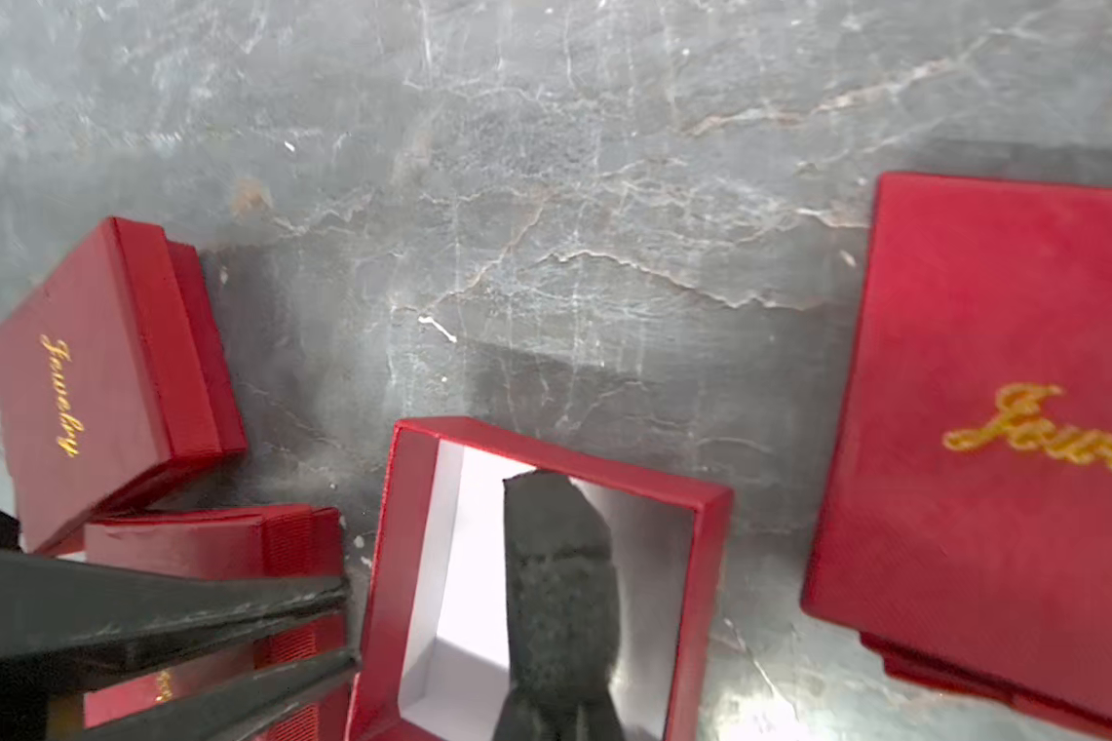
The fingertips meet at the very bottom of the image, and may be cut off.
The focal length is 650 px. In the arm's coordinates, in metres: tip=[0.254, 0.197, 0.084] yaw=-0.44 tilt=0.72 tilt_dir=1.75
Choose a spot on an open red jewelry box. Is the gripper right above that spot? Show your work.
Open red jewelry box: at (394, 567)
Where the gripper would land: (667, 616)
Error right in the image ≈ -0.073 m
Error up in the image ≈ 0.003 m
Image right, in the arm's axes = (cos(yaw), sin(yaw)) = (cos(-0.44), sin(-0.44)) = (0.905, -0.426)
Image up, in the arm's axes = (-sin(yaw), cos(yaw)) = (0.426, 0.905)
Move = error right * image right + error up * image up = -0.073 * (0.905, -0.426) + 0.003 * (0.426, 0.905) = (-0.065, 0.034) m
New position = tip + move = (0.254, 0.197) + (-0.065, 0.034) = (0.189, 0.231) m
Length of the move = sqrt((-0.065)^2 + 0.034^2) = 0.073 m
Lined up (within 0.02 m)? 0.073 >= 0.02, so no
